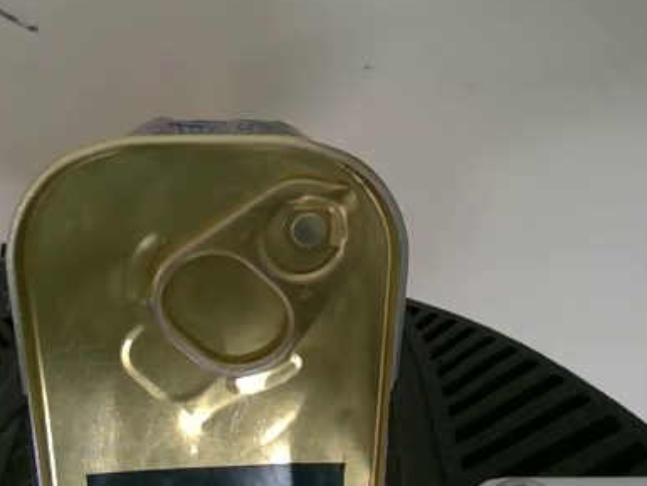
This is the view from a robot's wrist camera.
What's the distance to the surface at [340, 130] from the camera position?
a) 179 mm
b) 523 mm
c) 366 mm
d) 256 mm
a
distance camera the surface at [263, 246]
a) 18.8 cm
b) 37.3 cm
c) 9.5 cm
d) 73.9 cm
c
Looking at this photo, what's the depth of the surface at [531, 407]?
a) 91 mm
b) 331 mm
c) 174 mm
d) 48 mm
a
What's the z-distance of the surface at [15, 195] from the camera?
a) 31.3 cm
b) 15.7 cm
b
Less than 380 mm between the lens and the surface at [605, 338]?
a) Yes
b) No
a
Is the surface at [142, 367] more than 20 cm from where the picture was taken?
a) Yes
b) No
b
